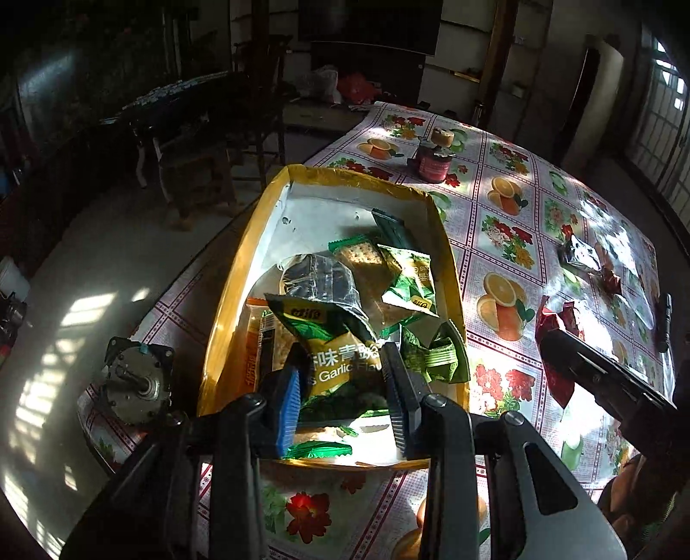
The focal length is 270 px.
Comparing how far the spot at pixel column 437, row 88 and the box seen at column 242, row 276 are from the camera, the farther is the spot at pixel column 437, row 88.
The green pea packet seen at column 341, row 345 sits 10.3 cm from the camera.
Seen from the camera, the spot at pixel column 404, row 477 lies at a depth of 15.2 cm.
From where the picture was taken, the spot at pixel column 347, row 368 is about 10.1 cm away.
Between the spot at pixel column 328, row 94 and the spot at pixel column 248, row 259, the object deeper in the scene is the spot at pixel column 328, row 94.
